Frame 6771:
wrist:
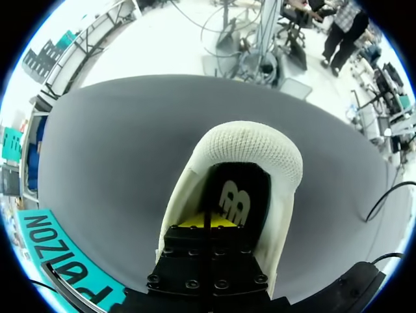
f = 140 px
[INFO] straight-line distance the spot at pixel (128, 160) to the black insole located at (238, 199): 6.0 in
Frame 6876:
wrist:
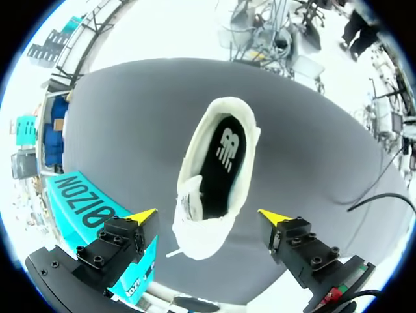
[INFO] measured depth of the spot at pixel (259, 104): 8.6 in
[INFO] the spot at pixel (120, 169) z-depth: 11.4 in
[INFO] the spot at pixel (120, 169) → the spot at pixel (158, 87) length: 8.5 in
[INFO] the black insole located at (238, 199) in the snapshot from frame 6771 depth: 4.4 in
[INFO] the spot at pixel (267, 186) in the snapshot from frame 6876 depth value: 9.1 in
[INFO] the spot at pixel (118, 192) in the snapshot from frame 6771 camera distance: 6.4 in
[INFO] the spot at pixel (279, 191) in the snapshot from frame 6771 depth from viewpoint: 3.0 in
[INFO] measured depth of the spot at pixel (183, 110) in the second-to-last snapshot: 6.7 in
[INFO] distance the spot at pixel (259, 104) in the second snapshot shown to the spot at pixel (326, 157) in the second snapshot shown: 6.9 in
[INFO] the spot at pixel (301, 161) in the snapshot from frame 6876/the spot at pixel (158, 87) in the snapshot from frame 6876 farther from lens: the spot at pixel (158, 87) in the snapshot from frame 6876
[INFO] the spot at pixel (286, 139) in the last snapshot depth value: 8.5 in
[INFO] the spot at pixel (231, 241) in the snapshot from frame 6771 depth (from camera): 2.9 in
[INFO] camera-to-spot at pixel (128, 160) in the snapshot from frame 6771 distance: 6.6 in
